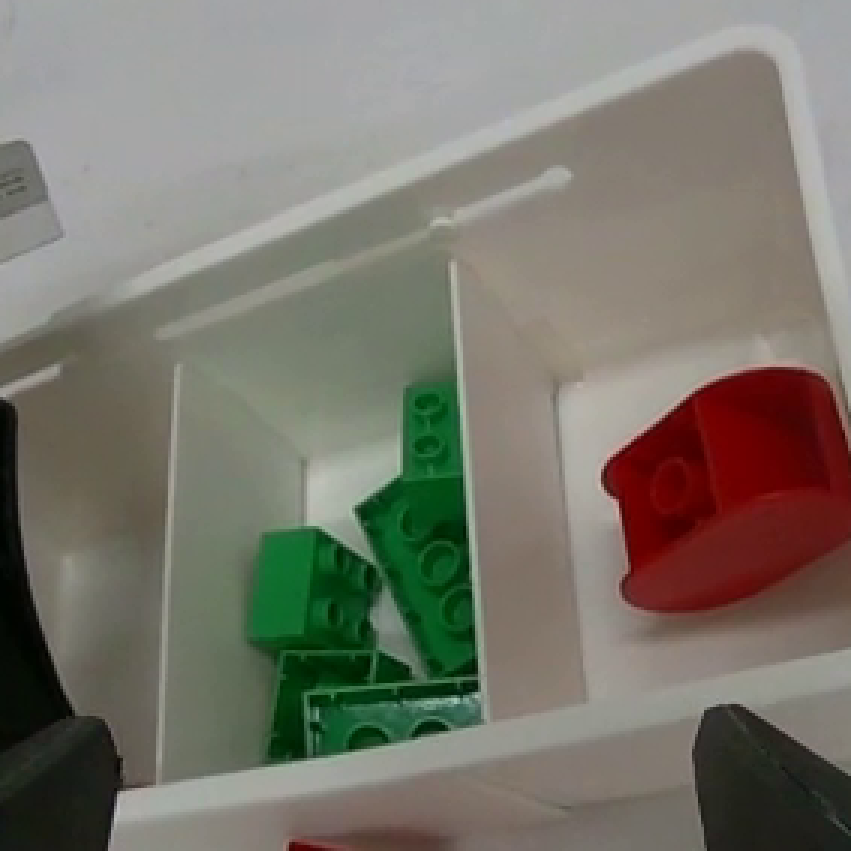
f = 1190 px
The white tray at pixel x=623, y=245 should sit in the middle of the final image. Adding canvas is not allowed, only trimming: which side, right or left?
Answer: left
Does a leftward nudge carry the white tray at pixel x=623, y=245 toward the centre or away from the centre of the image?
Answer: toward the centre
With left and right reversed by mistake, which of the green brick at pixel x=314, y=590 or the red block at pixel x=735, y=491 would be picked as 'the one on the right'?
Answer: the green brick
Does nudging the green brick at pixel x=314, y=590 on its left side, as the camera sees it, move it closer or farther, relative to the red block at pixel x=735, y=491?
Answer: closer
